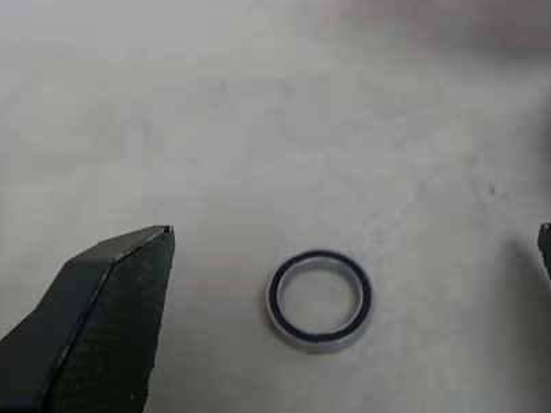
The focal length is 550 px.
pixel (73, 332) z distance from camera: 2.5 inches
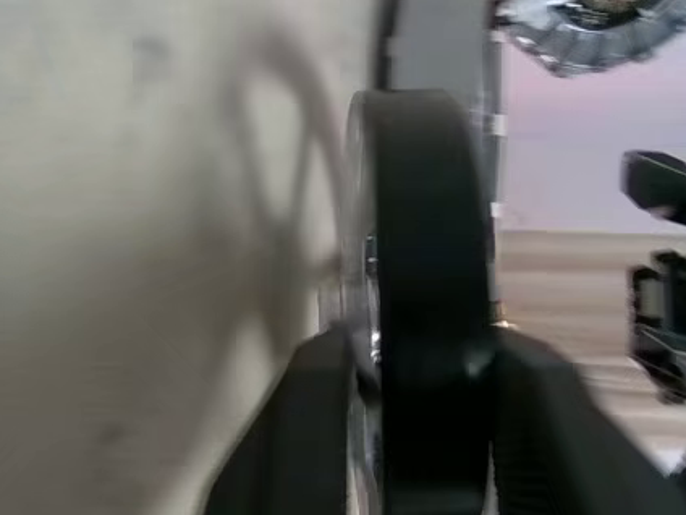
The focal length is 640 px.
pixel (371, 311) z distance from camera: 3.3 inches
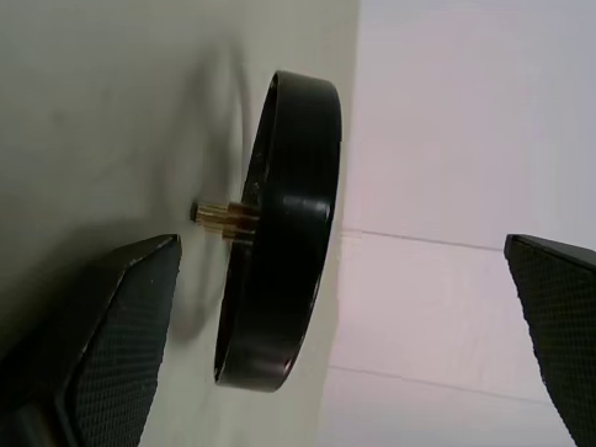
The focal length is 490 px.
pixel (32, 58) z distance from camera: 2.6 inches
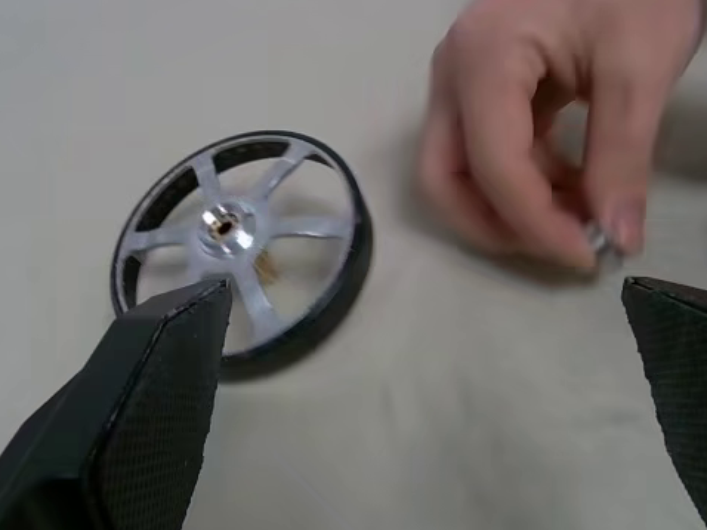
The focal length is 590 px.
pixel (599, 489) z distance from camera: 5.7 inches
